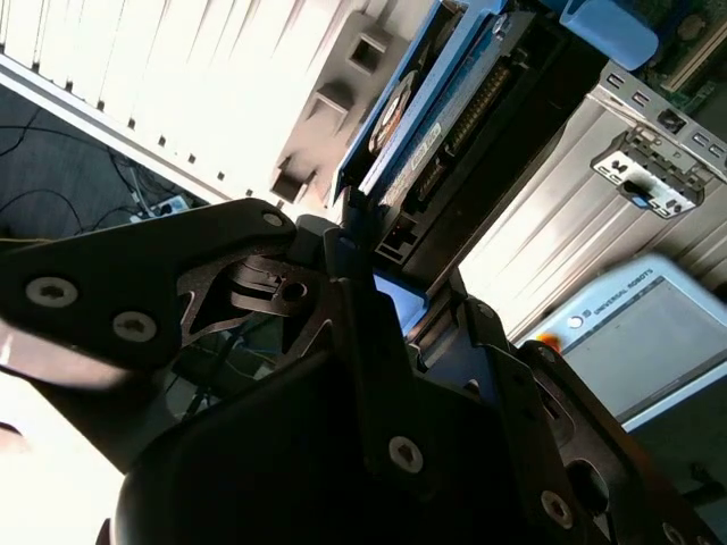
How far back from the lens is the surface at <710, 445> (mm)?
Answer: 1790
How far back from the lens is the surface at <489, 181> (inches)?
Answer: 4.9
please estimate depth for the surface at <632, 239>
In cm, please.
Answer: 53.4
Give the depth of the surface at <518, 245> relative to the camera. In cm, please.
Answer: 55.8
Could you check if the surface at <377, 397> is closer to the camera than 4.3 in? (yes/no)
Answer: Yes
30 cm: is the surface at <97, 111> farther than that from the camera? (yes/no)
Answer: Yes
